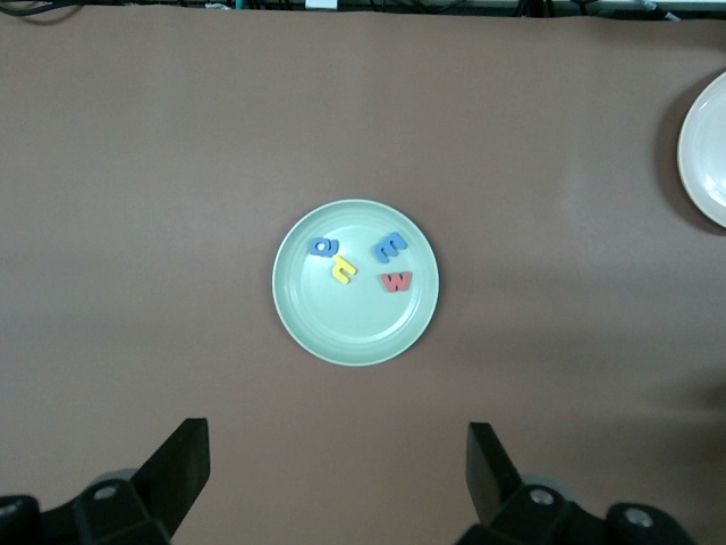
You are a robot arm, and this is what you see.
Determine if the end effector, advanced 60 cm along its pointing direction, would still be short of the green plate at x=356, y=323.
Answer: No.
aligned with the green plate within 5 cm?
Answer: Yes.
